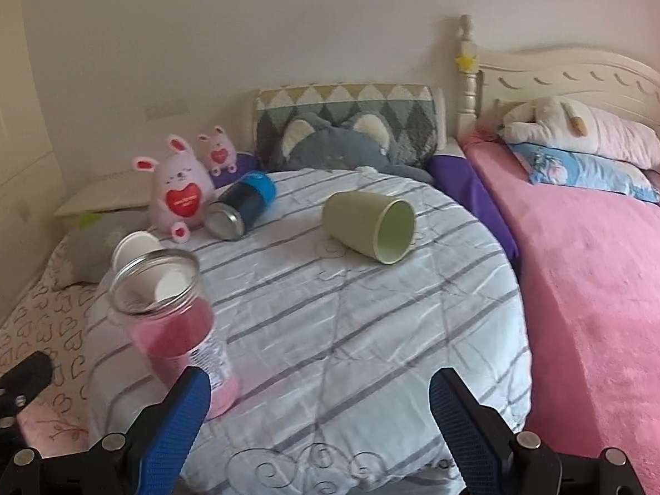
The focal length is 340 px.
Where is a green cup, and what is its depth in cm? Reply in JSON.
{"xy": [372, 225], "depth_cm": 36.8}
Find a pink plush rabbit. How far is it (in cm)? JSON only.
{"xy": [178, 192], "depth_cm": 47.3}
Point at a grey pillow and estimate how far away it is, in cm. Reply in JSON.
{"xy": [342, 142], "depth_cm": 103.4}
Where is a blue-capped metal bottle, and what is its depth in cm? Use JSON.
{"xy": [242, 203], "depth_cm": 45.8}
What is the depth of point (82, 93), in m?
1.33
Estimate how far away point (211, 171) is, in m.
1.08
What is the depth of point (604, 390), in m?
0.38
